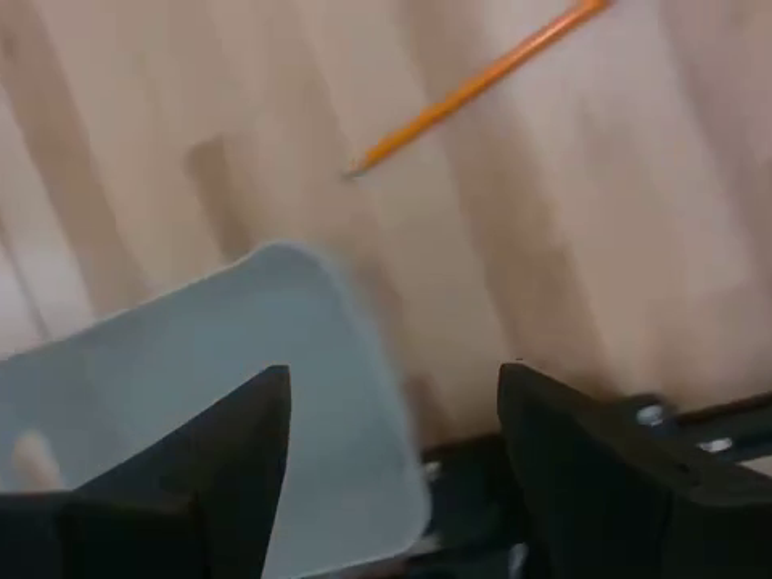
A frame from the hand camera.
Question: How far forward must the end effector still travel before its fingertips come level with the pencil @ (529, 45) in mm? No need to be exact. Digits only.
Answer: 172

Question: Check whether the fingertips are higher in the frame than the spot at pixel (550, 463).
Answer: yes

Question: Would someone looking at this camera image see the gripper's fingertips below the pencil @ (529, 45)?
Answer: yes

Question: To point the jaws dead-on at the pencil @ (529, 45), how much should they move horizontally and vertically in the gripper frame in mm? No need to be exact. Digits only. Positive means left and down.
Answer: (-77, -79)

